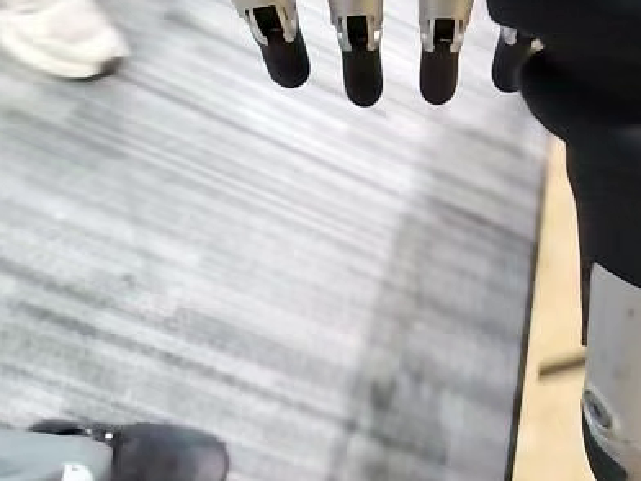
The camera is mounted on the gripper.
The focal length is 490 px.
depth of the floor at (205, 236)
Use centimeters. Leave out the unit.
65.9
Q: distance between the spot at pixel (548, 318) and the spot at pixel (110, 87), in centimeters? Leave out the unit.
64.6
Can you tell how far the spot at pixel (110, 87) is from the camera, in centimeters? Leave out the unit.
71.3
What distance is the spot at pixel (58, 175) from the camera at, in centimeters? Leave out the unit.
65.5
Length of the straight line joining the spot at pixel (58, 175) and the floor at (205, 236), in centimeters? Leave out the unit.
18.0
